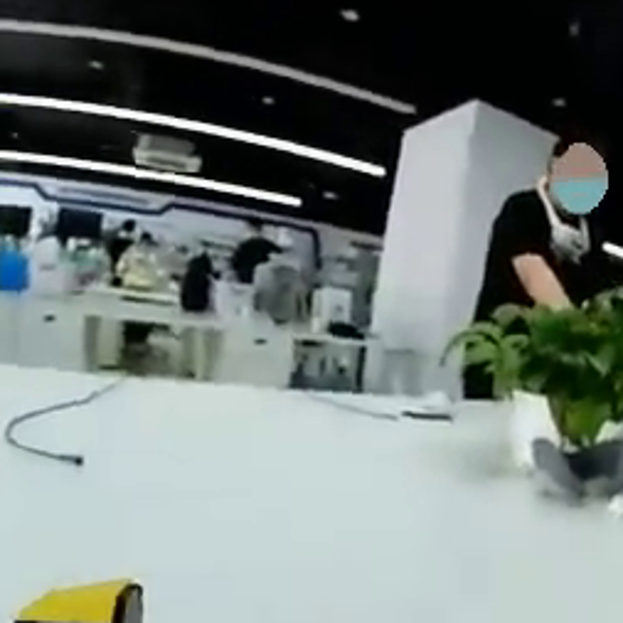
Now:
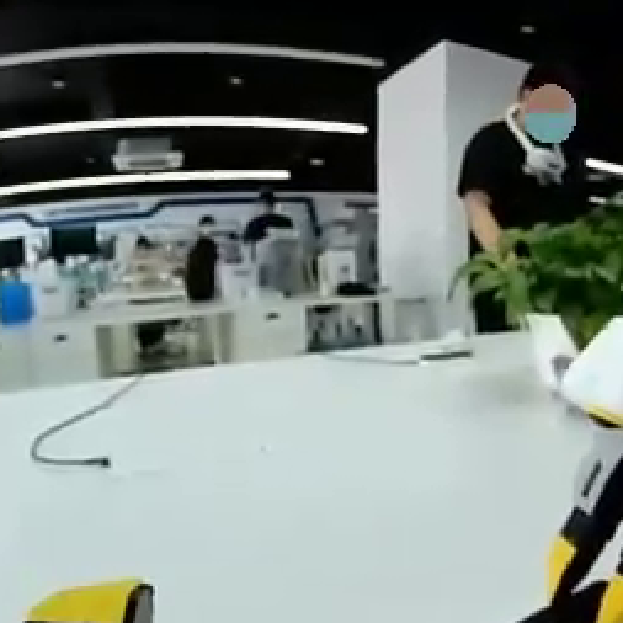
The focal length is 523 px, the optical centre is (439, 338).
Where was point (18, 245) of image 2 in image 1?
[25, 214]
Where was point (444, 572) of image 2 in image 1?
out of view
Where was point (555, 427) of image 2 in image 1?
[527, 507]
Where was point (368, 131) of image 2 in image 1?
[385, 175]
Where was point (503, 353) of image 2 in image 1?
[483, 423]
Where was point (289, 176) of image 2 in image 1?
[300, 204]
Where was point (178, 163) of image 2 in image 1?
[195, 169]
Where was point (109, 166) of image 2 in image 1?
[128, 156]
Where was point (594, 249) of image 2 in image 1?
[591, 338]
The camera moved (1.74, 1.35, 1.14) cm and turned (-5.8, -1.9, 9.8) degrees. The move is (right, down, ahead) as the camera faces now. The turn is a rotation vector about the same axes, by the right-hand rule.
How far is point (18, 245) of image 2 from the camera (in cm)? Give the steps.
In image 1: (25, 214)
Lens distortion: too large to triangulate
Estimated depth ≈ 365.1 cm
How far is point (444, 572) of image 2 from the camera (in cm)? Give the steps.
In image 1: out of view, so can't triangulate
Estimated depth ≈ 36.3 cm
